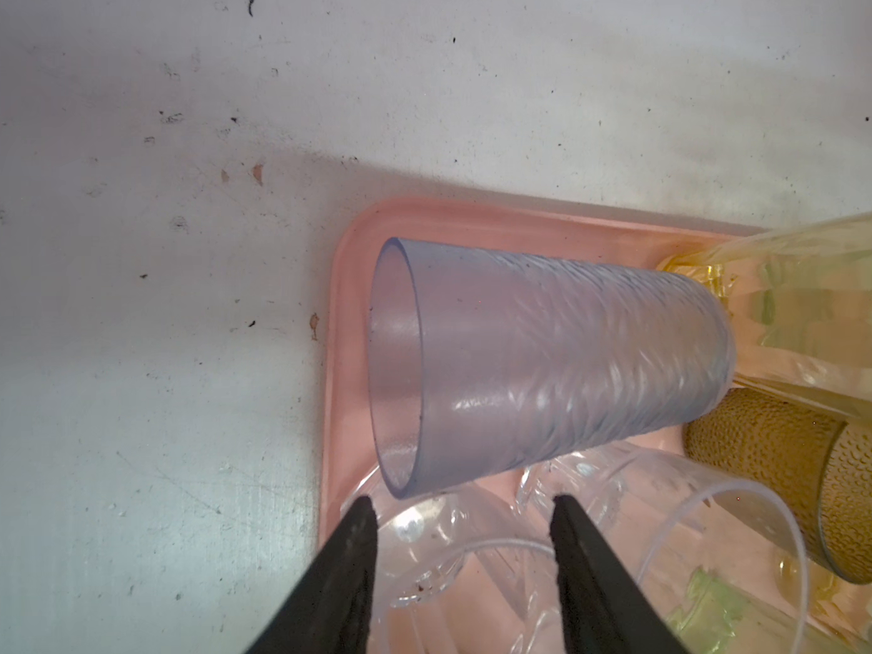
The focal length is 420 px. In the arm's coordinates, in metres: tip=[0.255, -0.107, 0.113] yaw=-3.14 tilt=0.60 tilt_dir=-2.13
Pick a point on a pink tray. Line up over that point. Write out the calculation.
Pink tray: at (575, 237)
Where the gripper would land: (381, 411)
Offset right in the image ~ 0.100 m
Offset up in the image ~ 0.079 m
Image right, in the arm's axes = (cos(yaw), sin(yaw)) = (cos(-3.14), sin(-3.14)) = (-1.000, -0.002)
Image up, in the arm's axes = (-sin(yaw), cos(yaw)) = (0.002, -1.000)
Move = offset right * image right + offset up * image up = 0.100 * (-1.000, -0.002) + 0.079 * (0.002, -1.000) = (-0.100, -0.079) m
New position = tip + move = (0.255, -0.107) + (-0.100, -0.079) = (0.155, -0.186) m
Length of the move = sqrt((-0.100)**2 + (-0.079)**2) = 0.127 m
Already lined up (within 0.02 m)? 0.127 >= 0.02, so no
